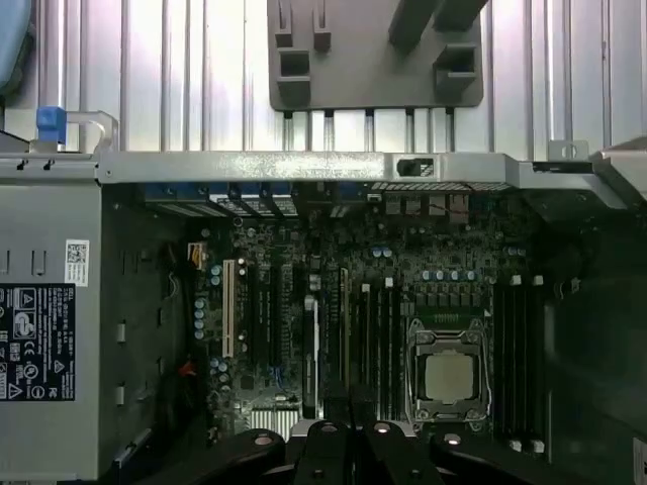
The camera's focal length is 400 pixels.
the processor socket located at (447, 377) breadth = 73 mm
